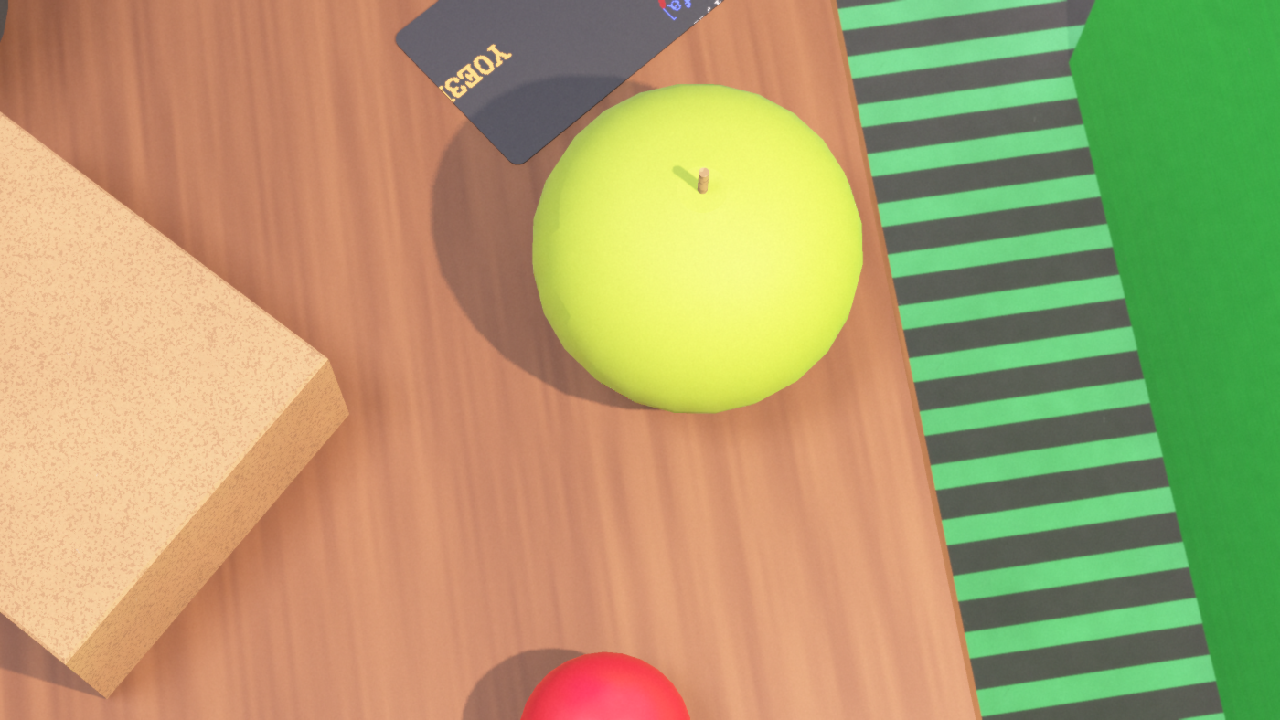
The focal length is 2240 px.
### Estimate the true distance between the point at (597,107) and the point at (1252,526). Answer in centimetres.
70.9

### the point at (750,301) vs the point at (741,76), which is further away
point at (741,76)

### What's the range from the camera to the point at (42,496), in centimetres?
54.0

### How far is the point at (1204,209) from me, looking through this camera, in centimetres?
122.8

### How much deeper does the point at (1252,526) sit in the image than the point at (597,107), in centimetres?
59.7

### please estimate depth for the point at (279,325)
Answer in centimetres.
55.5

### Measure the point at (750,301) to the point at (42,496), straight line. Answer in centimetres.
17.7

